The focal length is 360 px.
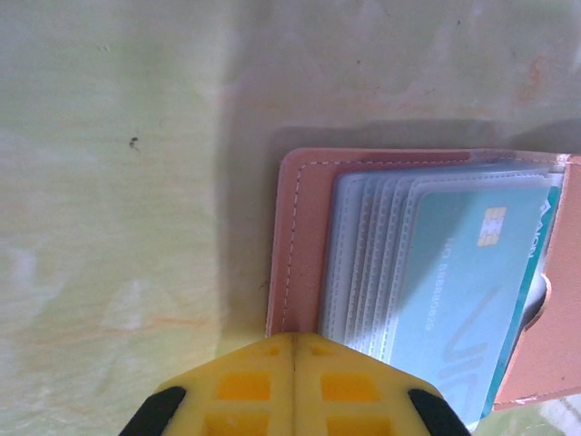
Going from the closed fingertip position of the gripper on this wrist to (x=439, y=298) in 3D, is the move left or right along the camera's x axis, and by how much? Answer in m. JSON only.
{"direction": "right", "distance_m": 0.039}

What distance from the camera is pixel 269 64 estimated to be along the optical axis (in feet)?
0.23

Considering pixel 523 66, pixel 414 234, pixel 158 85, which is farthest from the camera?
pixel 523 66

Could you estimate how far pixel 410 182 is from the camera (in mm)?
82

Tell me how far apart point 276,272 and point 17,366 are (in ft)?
0.17

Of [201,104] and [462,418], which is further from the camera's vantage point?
[462,418]

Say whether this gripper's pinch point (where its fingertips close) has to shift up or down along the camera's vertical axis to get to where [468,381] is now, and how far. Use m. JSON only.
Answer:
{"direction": "down", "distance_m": 0.023}

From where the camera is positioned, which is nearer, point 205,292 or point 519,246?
point 205,292

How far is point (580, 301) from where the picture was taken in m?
0.14

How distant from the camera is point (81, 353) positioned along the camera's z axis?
0.07 metres

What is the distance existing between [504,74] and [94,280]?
12.0 centimetres

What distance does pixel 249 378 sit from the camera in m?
0.07

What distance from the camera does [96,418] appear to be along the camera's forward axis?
7.8 cm

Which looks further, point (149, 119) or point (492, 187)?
point (492, 187)

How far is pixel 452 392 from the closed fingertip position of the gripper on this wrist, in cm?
5.9

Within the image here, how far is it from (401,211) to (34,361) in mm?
82

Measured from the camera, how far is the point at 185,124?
0.222ft

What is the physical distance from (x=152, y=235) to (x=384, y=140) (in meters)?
0.06

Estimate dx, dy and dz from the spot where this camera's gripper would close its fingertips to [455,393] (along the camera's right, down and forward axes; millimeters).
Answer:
(51, 26, 18)

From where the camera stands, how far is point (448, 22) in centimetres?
8.9

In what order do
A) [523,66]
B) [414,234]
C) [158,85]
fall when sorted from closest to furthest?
1. [158,85]
2. [414,234]
3. [523,66]

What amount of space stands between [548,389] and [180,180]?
0.557ft

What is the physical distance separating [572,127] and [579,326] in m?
0.08

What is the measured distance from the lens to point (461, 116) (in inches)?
3.99

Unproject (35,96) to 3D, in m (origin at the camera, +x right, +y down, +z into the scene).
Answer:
(-0.040, -0.019, 0.056)

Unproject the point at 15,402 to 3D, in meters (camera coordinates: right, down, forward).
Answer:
(-0.053, 0.036, 0.069)

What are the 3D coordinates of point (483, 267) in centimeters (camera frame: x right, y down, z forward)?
(5.3, 1.4, 9.8)
